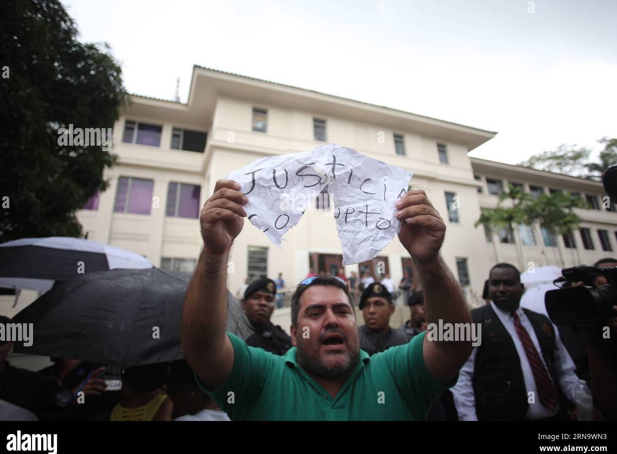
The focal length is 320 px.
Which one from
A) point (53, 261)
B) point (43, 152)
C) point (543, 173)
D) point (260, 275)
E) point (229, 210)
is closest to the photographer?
point (229, 210)

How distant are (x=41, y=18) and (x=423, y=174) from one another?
1756 cm

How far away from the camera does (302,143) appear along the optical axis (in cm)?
1686

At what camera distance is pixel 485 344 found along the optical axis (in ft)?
9.70

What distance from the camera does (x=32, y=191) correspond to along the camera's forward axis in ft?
16.3

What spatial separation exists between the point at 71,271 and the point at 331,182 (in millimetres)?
4064

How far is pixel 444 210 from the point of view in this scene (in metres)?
18.5

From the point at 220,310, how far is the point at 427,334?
1027 millimetres

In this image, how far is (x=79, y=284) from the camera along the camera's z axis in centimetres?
294

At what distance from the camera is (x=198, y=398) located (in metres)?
2.32

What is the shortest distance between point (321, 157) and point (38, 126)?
5461 millimetres

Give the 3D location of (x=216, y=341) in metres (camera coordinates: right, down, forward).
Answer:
(-0.43, 0.54, 1.49)

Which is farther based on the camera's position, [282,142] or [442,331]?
[282,142]

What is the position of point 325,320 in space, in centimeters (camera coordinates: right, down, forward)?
(10, 54, 185)

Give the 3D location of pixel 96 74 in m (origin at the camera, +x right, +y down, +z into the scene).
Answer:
(-4.66, -3.36, 6.97)

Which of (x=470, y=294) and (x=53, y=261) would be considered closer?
(x=53, y=261)

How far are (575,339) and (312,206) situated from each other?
2.94 meters

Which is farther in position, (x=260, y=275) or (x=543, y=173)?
(x=543, y=173)

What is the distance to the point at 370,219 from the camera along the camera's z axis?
4.87 feet

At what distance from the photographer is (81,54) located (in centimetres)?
675

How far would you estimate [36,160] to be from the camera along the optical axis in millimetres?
4924

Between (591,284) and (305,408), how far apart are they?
5.85 ft

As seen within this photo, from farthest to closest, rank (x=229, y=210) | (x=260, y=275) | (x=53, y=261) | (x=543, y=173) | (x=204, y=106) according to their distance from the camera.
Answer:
1. (x=543, y=173)
2. (x=204, y=106)
3. (x=260, y=275)
4. (x=53, y=261)
5. (x=229, y=210)
